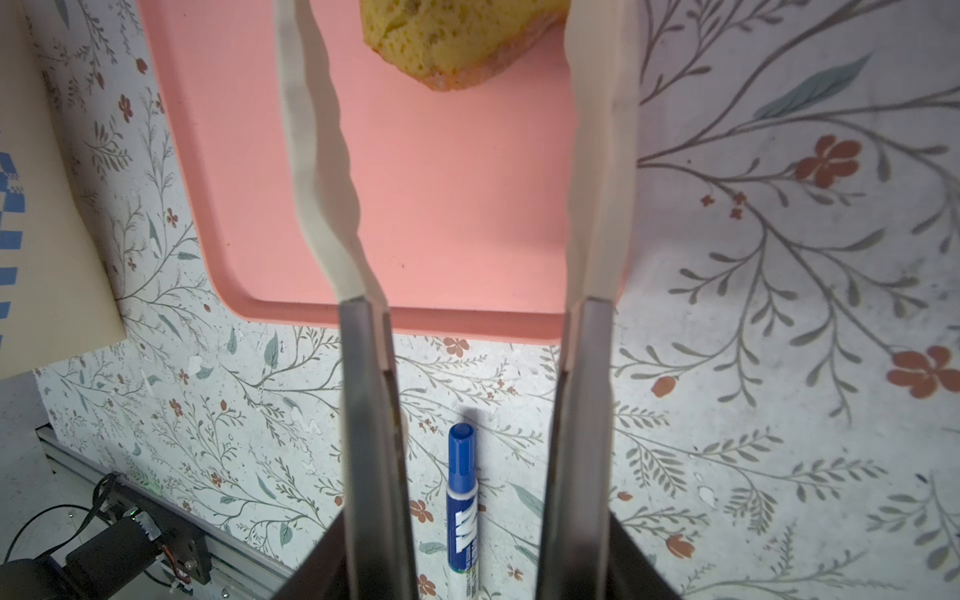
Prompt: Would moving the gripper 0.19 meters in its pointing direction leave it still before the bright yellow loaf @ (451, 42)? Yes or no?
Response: no

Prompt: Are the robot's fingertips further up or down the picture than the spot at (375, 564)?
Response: up

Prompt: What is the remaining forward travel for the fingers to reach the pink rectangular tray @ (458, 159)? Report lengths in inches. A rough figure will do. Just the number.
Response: 4

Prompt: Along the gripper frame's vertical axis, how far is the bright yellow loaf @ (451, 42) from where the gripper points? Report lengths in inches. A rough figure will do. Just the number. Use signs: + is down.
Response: -4

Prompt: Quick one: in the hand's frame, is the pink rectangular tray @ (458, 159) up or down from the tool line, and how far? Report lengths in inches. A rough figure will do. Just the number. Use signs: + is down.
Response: -3

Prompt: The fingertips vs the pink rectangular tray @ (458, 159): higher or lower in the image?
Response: lower

